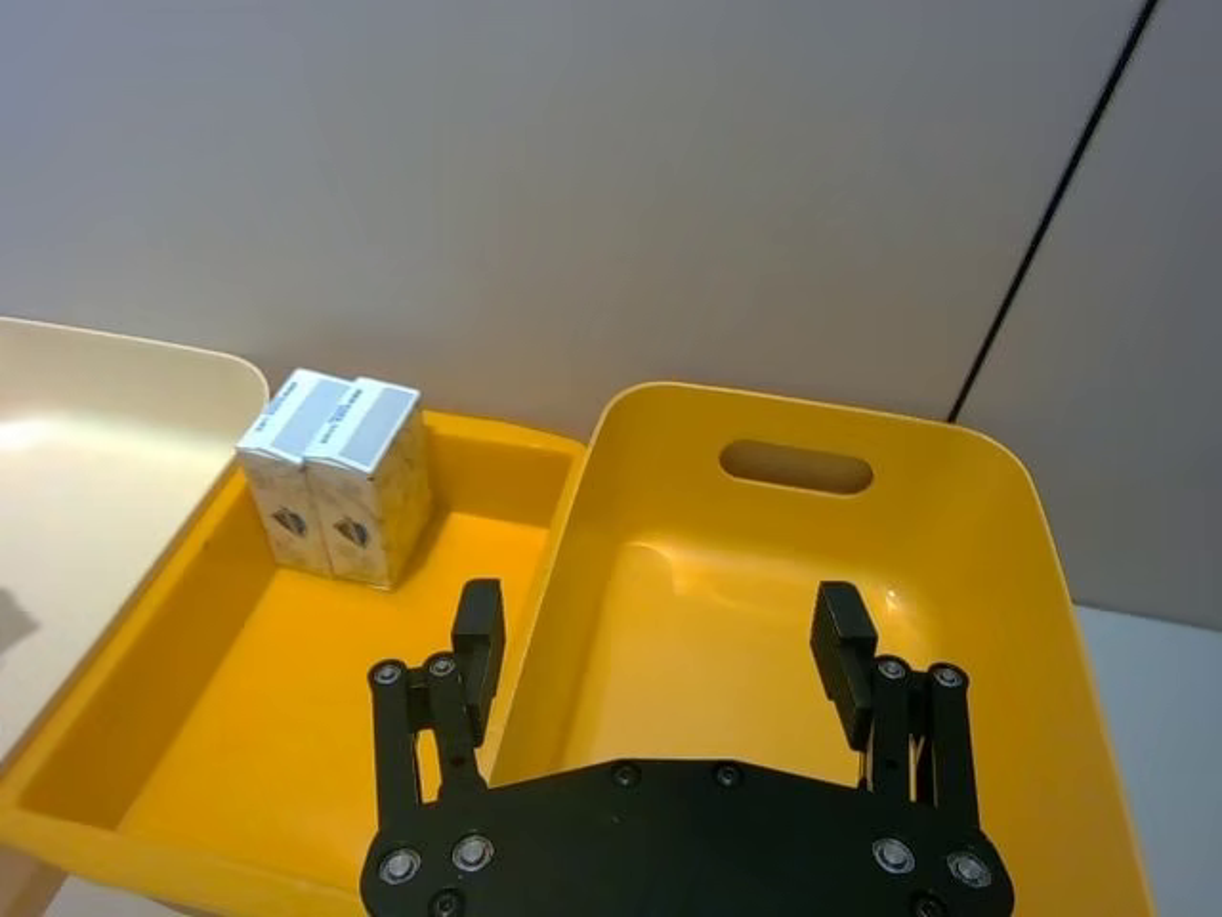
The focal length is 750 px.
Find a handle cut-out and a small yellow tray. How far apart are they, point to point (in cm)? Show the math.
Handle cut-out: at (749, 459), depth ≈ 40.6 cm
Small yellow tray: at (197, 774), depth ≈ 34.4 cm
Difference across the image ≈ 30.4 cm
Depth difference = 40.6 − 34.4 = 6.2 cm
Distance = √(difference across the image² + depth difference²) = √(30.4² + 6.2²) = 31.0 cm
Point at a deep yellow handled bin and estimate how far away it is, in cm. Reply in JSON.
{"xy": [722, 501], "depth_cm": 42.1}
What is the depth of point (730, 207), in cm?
31.2
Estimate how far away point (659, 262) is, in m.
0.338
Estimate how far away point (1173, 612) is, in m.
0.427
